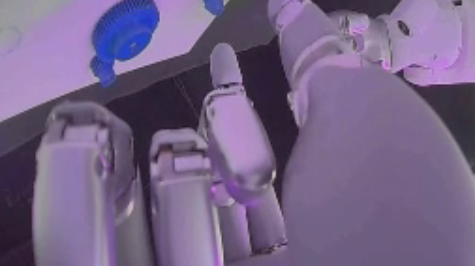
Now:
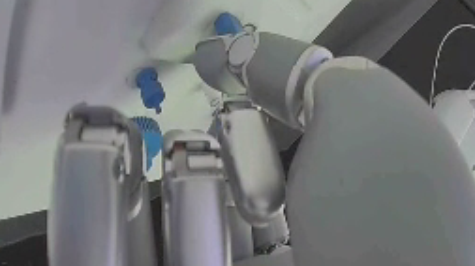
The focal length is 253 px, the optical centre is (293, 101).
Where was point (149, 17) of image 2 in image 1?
out of view
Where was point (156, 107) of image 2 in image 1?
out of view
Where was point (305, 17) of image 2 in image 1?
out of view
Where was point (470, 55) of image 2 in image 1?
out of view
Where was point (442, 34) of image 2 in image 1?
out of view
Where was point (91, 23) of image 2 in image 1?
out of view
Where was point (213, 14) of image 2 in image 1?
out of view
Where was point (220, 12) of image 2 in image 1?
out of view
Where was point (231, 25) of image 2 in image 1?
out of view
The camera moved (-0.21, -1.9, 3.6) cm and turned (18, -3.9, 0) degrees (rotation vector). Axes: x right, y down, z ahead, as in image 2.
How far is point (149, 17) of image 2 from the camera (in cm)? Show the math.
Same point in image 1: out of view, so can't triangulate
Depth by eye ≈ 10.8 cm
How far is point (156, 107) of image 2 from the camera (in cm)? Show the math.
Same point in image 1: out of view, so can't triangulate
Depth by eye ≈ 13.3 cm
